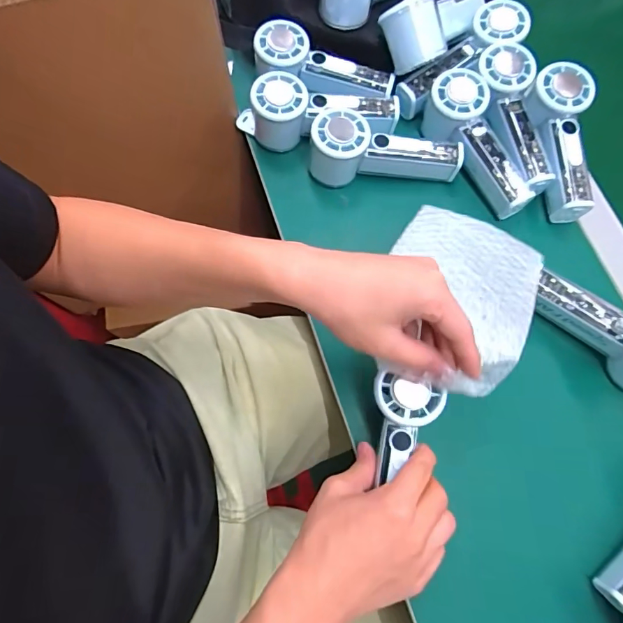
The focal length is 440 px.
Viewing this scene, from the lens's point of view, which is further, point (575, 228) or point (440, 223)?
point (575, 228)

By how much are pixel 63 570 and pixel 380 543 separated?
0.640 feet

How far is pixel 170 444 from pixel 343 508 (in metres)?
0.163

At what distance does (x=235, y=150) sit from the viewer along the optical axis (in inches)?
21.20

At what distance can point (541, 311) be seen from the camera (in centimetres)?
41.3

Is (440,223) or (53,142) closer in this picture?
(440,223)

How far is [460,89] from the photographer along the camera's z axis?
44.4cm

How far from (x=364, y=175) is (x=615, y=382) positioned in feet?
1.033

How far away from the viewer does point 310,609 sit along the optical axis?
11.31 inches

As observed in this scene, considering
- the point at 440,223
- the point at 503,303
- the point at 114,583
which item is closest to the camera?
the point at 114,583

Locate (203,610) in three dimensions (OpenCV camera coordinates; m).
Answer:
(-0.093, 0.257, 0.378)

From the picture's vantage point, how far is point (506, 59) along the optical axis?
452 millimetres

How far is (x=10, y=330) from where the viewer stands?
9.40 inches

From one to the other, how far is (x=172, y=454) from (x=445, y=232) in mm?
313

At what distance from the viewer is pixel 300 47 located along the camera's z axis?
1.517 feet

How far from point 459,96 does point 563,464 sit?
37.3cm

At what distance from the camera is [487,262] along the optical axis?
0.382m

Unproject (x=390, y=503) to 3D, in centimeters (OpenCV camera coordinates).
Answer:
(5.4, 13.1, 30.0)

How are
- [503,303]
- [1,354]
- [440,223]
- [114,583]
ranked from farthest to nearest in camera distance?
1. [440,223]
2. [503,303]
3. [114,583]
4. [1,354]

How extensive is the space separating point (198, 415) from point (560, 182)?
0.419m

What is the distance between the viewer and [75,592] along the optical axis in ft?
0.872

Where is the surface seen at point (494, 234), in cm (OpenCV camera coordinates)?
(16.9, -7.1, 40.6)

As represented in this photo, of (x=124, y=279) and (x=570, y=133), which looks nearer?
(x=124, y=279)
